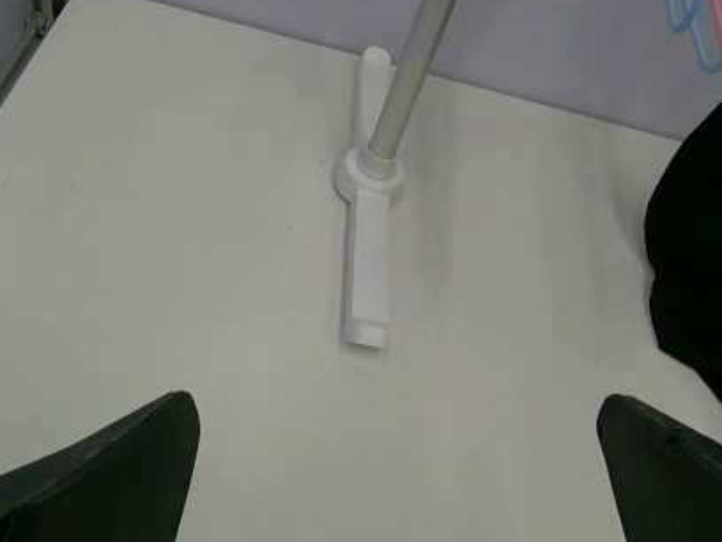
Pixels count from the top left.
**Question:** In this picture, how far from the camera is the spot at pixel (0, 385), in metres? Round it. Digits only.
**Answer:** 0.44

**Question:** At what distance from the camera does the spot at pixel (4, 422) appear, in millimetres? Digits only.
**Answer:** 427

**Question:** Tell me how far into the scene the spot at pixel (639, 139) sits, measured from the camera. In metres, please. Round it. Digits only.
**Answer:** 0.80

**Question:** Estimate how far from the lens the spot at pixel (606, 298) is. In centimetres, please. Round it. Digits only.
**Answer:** 61

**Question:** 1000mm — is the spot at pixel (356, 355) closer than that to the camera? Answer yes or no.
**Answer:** yes

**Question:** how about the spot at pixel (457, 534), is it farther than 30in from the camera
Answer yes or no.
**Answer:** no

